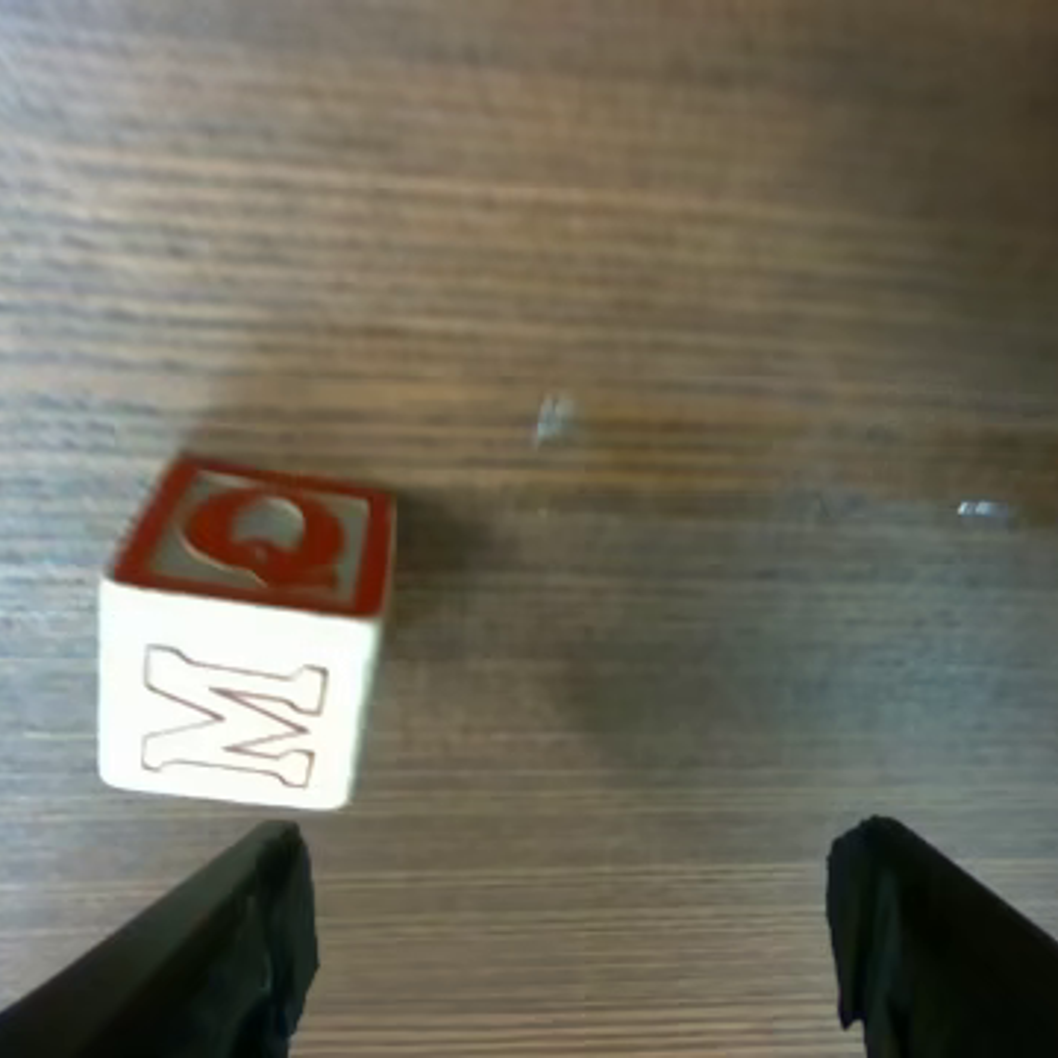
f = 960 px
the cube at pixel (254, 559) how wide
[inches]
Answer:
around 1.1 in
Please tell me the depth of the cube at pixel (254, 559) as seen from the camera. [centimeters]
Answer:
around 10.9 cm
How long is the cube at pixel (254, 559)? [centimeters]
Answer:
around 4.2 cm
